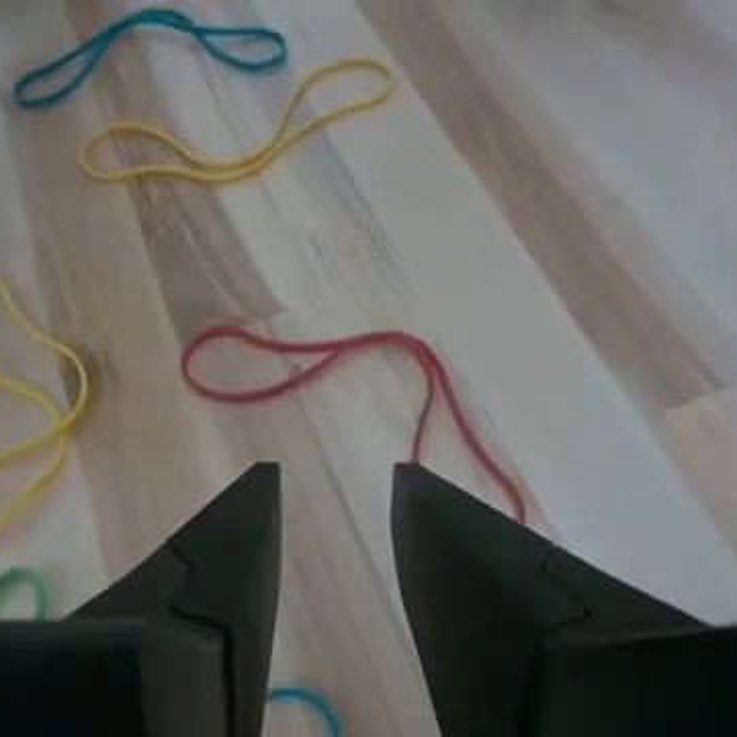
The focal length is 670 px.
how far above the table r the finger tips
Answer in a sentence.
To bring its tips level with the table, the hand must descend 9.9 centimeters.
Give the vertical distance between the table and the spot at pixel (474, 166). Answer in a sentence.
Relative to the table, the height of the spot at pixel (474, 166) is 0.0 centimeters.
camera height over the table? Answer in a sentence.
The lens's height over the table is 20.5 centimeters.
